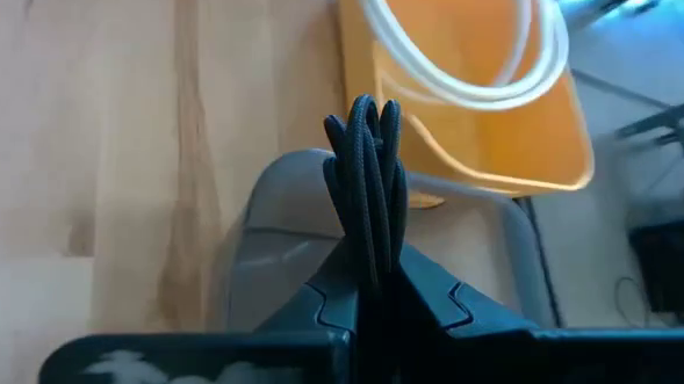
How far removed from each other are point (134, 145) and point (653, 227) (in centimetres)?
254.1

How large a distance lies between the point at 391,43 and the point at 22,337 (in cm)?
21.3

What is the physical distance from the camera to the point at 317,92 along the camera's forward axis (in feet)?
0.820

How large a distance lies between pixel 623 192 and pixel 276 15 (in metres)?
2.561

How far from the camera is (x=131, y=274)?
0.546ft

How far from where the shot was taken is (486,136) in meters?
0.298

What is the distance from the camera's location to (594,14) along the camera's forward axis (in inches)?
107.18

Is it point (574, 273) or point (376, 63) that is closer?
point (376, 63)

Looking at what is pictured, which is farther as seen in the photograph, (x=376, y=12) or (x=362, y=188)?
(x=376, y=12)

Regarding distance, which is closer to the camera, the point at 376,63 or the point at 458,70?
the point at 376,63

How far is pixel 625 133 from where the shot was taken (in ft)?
7.901

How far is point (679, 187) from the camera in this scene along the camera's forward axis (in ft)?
8.355

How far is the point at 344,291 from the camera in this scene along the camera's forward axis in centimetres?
7.2

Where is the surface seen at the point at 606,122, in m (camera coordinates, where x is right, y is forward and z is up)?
(1.655, 2.337, 0.435)

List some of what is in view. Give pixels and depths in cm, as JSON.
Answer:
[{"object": "orange bin", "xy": [483, 123], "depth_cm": 30.1}]

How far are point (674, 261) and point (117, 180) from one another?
251.8 centimetres

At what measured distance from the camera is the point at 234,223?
0.196m

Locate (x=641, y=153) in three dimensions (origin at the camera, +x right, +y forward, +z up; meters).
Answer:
(1.960, 2.441, 0.250)
